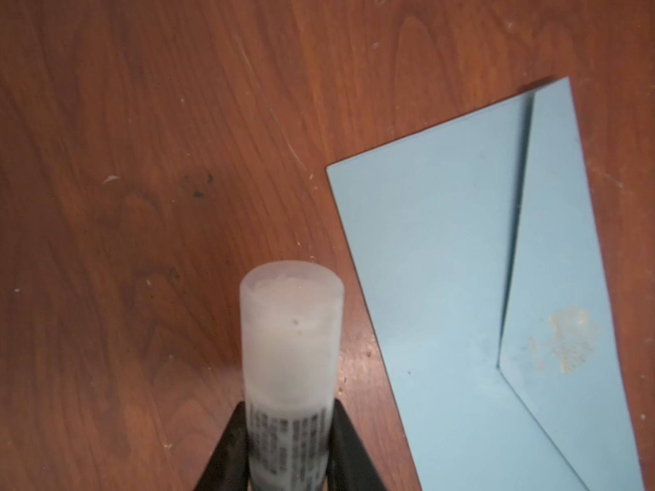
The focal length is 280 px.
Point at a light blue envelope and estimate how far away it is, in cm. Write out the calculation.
Location: (464, 205)
Edge pixels: (374, 326), (605, 284)
Size in the image = sqrt((605 - 374)^2 + (326 - 284)^2) = 235 px
Actual size: about 11.5 cm
Depth = focal length * actual size / size in the image = 280 * 11.5 / 235 = 13.7 cm
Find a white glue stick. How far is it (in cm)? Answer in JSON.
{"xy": [289, 426], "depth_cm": 6.7}
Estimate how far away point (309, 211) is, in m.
0.125
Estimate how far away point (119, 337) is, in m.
0.126
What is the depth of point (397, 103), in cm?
12.3
